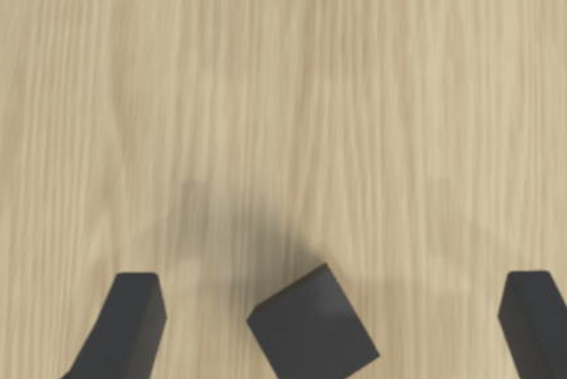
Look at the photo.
the block @ (311, 336) height off gripper centerline, wrist view (cm; count up as positive) ... -4.3
the block @ (311, 336) offset from gripper (L/R) (cm; use signs: + is left) ... 0.4
the block @ (311, 336) forward offset from fingertips along the gripper's pointing direction (cm) ... 2.5
in-plane offset from the gripper axis to the spot at pixel (284, 50) (cm; positive means left and up) ... 1.4, 0.7
